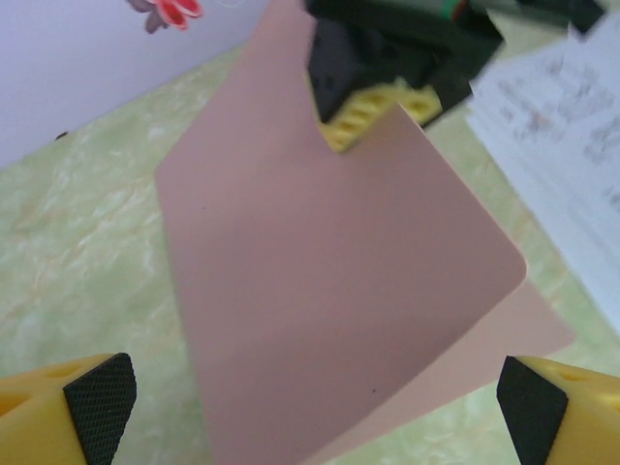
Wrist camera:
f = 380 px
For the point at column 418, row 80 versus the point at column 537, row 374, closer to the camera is the point at column 537, row 374.
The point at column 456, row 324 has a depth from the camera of 5.1 inches.
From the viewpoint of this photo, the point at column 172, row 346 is 11.8 inches away.
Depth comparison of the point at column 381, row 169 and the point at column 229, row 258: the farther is the point at column 229, row 258.
